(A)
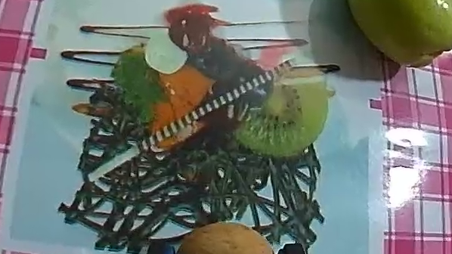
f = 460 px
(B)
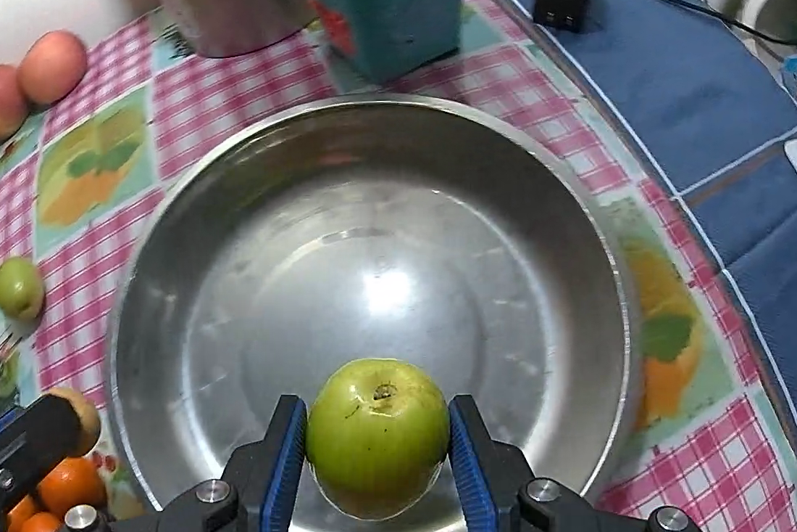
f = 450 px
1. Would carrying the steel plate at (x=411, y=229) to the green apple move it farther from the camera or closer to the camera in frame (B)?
closer
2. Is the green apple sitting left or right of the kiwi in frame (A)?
right
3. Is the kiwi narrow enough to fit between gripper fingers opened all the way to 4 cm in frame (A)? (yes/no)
yes
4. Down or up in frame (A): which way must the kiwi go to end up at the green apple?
up
